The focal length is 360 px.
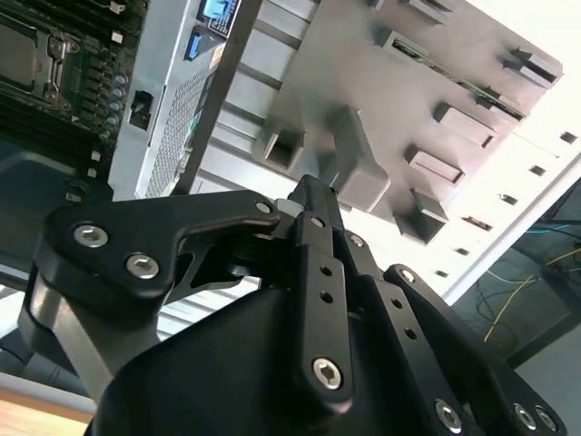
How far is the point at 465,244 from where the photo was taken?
425 mm

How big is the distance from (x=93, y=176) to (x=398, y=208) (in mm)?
319

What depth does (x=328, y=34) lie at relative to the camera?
1.007 ft

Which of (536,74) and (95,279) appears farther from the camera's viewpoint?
(536,74)

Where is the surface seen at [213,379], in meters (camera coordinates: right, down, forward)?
(-0.013, 0.029, 0.062)

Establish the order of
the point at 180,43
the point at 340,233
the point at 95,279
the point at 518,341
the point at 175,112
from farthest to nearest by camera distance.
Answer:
the point at 518,341
the point at 175,112
the point at 180,43
the point at 340,233
the point at 95,279

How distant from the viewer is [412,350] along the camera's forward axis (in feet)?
0.263

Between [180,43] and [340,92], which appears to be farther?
[340,92]

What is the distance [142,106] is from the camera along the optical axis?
18.2cm

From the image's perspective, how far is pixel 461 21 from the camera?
0.973ft

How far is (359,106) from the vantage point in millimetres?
337

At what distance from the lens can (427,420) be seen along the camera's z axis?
0.063 m

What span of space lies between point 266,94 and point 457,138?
0.622 feet

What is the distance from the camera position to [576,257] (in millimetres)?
1368

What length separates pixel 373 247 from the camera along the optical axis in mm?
431

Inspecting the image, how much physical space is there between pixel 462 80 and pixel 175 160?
0.834 ft

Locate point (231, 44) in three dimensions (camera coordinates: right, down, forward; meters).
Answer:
(-0.048, -0.145, 0.303)

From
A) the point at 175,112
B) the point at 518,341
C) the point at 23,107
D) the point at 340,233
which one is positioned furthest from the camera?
the point at 518,341

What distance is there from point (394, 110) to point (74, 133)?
1.015 feet

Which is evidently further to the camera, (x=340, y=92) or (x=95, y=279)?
(x=340, y=92)

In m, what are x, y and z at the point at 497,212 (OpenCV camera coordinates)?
(0.234, -0.003, 0.400)

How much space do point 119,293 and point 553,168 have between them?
436 millimetres

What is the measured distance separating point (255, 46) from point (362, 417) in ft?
1.040
